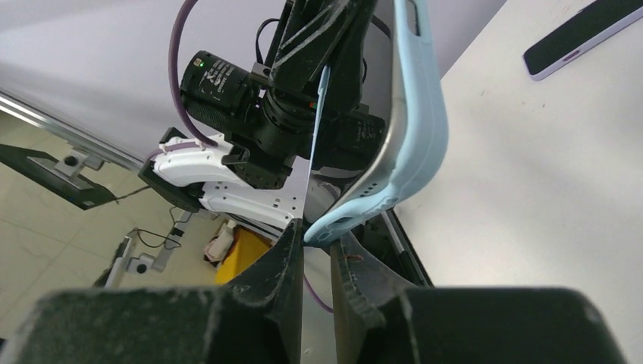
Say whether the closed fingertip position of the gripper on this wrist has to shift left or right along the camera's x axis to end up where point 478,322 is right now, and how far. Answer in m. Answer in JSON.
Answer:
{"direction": "right", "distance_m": 0.016}

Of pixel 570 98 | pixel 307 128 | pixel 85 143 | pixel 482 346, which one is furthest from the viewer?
pixel 85 143

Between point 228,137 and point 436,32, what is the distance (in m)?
0.558

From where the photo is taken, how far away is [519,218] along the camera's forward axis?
38.7 centimetres

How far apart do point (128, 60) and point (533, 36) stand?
75.5 cm

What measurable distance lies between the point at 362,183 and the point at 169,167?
17.07 inches

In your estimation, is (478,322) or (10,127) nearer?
(478,322)

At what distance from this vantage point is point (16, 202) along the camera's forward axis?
2606 millimetres

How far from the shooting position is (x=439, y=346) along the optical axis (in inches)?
1.17

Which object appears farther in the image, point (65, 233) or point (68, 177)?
point (65, 233)

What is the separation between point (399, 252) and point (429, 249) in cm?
6.2

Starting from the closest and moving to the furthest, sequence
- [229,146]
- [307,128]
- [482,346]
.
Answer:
[482,346] < [307,128] < [229,146]

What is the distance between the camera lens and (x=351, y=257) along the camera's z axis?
0.096m

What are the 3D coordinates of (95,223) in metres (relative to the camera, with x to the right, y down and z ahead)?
(-2.016, 0.342, 2.882)

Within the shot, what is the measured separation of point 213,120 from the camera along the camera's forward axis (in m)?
0.295

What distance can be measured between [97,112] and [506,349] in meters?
0.871

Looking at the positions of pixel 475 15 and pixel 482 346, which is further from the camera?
pixel 475 15

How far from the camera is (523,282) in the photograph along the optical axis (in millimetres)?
345

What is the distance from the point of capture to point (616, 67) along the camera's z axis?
381mm

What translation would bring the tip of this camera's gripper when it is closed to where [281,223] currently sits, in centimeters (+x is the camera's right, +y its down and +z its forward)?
(-6.3, 4.3, 37.3)

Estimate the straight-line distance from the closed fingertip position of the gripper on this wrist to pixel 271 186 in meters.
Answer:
0.221

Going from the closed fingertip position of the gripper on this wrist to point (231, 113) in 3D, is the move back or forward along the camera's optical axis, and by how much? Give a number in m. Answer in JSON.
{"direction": "forward", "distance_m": 0.131}

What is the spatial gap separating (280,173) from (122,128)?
580mm

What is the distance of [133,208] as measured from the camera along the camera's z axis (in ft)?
10.514

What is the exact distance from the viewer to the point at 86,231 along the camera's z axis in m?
2.783

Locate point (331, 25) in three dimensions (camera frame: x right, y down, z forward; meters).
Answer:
(0.005, -0.080, 0.164)

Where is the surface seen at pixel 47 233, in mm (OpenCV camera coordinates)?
(-2186, 391, 2578)
